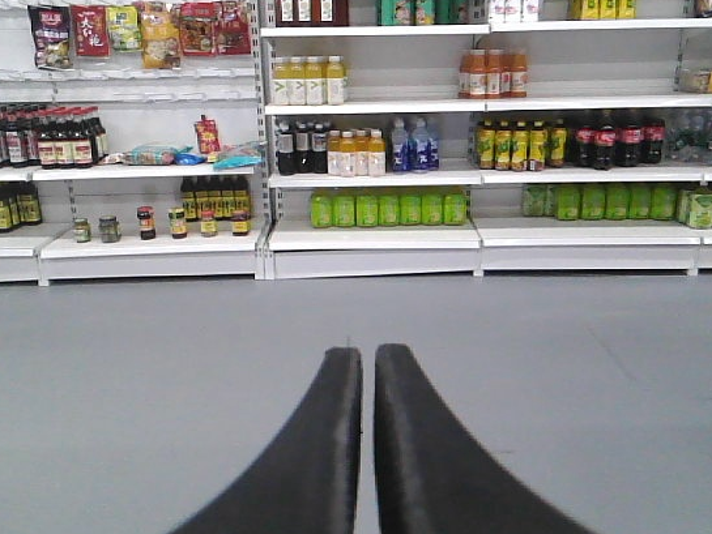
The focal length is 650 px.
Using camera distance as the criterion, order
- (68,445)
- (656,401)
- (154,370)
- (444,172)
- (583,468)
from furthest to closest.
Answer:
(444,172) > (154,370) > (656,401) > (68,445) > (583,468)

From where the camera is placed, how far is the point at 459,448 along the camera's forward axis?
3.31 inches

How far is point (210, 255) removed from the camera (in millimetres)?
2652

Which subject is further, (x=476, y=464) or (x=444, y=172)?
(x=444, y=172)

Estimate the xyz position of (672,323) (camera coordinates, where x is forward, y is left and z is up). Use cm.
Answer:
(226.8, -109.9, -19.5)

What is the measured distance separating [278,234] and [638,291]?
4.799 feet

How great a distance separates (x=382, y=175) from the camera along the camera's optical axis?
2.618m

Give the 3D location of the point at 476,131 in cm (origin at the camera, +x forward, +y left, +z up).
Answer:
(276.8, -51.8, 58.9)

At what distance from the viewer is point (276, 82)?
248.9cm

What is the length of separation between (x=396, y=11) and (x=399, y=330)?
47.88 inches

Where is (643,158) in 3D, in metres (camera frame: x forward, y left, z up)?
(2.729, -1.219, 0.462)

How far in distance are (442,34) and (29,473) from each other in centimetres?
216.4

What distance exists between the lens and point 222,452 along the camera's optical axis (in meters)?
1.658

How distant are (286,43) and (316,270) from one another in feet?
3.180

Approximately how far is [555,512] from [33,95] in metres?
3.169

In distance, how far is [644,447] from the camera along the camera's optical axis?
5.369ft

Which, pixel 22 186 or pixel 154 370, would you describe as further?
pixel 22 186

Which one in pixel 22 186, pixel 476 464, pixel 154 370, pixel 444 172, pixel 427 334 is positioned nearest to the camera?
pixel 476 464

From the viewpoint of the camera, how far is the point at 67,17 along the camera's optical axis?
2657 millimetres

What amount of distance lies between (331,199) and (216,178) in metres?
0.527

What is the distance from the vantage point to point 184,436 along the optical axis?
171.9cm

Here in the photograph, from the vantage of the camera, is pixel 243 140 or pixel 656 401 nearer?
pixel 656 401

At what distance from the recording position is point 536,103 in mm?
2504
